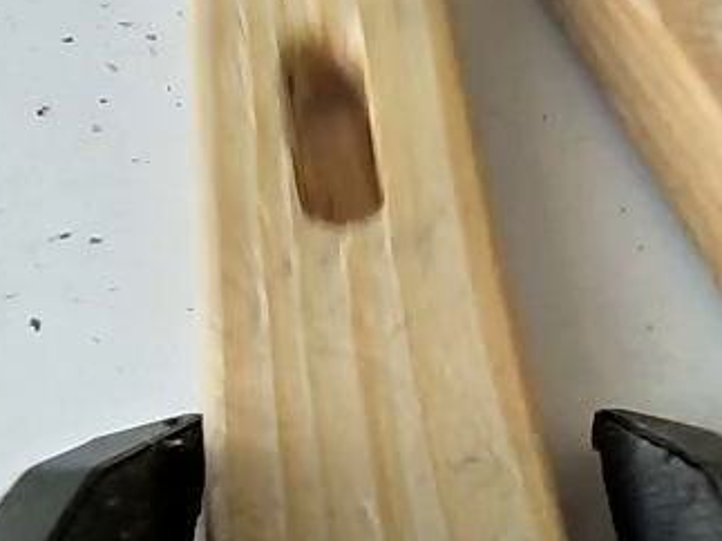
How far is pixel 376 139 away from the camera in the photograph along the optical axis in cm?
10.7

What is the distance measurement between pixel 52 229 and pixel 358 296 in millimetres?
69

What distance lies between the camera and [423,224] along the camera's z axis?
9.9 centimetres

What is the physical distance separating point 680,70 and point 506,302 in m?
0.050

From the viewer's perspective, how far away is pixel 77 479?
6.8cm

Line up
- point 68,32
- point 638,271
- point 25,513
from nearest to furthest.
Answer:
1. point 25,513
2. point 638,271
3. point 68,32

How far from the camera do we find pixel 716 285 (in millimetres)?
117

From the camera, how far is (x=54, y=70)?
154 mm

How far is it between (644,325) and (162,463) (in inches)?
3.20

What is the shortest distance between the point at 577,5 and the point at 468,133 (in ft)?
0.159

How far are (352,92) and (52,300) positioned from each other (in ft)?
0.207

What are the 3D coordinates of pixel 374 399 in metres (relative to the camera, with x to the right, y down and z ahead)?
(0.002, 0.016, 0.085)

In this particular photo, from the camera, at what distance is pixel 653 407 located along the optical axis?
0.105 m

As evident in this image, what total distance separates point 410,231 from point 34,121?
0.090 metres

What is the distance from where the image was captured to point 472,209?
101mm

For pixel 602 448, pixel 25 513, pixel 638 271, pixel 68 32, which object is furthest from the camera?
pixel 68 32

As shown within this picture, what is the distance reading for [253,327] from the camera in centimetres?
9.2

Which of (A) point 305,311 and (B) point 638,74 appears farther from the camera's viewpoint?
(B) point 638,74

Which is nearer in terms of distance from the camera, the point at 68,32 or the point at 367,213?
the point at 367,213

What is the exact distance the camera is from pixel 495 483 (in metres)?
0.077

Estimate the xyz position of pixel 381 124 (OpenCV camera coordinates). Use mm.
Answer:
(3, -22, 109)

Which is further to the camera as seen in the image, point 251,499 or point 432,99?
point 432,99

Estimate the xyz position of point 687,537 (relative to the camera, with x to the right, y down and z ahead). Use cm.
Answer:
(3.5, 2.8, 6.8)
